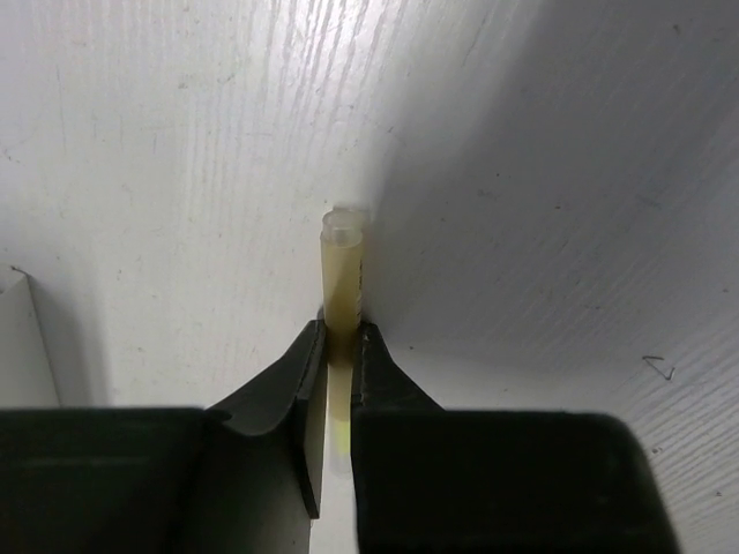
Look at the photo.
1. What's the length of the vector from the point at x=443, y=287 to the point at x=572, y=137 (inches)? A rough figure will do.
roughly 2 inches
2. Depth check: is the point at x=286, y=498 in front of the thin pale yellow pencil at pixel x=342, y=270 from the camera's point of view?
yes
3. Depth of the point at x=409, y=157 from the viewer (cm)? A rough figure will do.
roughly 11 centimeters
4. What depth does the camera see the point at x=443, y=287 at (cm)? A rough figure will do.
roughly 13 centimeters
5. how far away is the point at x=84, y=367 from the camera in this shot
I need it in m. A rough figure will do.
roughly 0.20 meters
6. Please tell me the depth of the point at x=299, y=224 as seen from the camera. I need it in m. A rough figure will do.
roughly 0.13 meters
